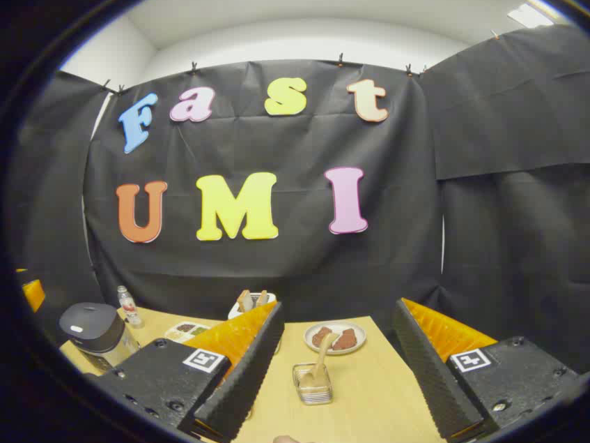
### Is distance camera to point column 414, row 120 smaller than 1400 millimetres? (yes/no)
Yes

### Is distance camera to point column 337, row 305 smaller than 2000 millimetres? (yes/no)
Yes

### Is distance camera to the wooden spoon at column 322, row 356 smaller than 700 millimetres? (yes/no)
Yes

### Is distance camera to point column 361, row 237 smaller than 1200 millimetres? (yes/no)
Yes

### Is distance camera to point column 239, row 355 smaller than 40 millimetres? (yes/no)
No

### Is distance camera to point column 416, row 319 smaller than 200 millimetres? (yes/no)
Yes

### distance camera point column 367, row 118
Close to 920 millimetres.

